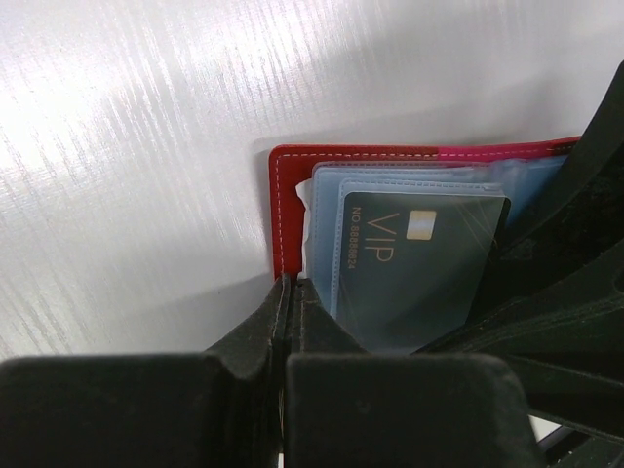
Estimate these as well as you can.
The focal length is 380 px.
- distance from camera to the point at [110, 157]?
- around 11.9 centimetres
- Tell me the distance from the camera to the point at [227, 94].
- around 12.7 centimetres
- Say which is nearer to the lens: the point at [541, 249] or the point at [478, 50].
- the point at [541, 249]
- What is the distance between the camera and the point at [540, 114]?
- around 17.9 centimetres
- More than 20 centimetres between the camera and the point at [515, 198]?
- nope
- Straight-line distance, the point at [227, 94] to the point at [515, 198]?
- around 10.4 centimetres
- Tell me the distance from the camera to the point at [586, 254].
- around 12.8 centimetres
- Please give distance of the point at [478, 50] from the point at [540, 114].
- around 4.8 centimetres
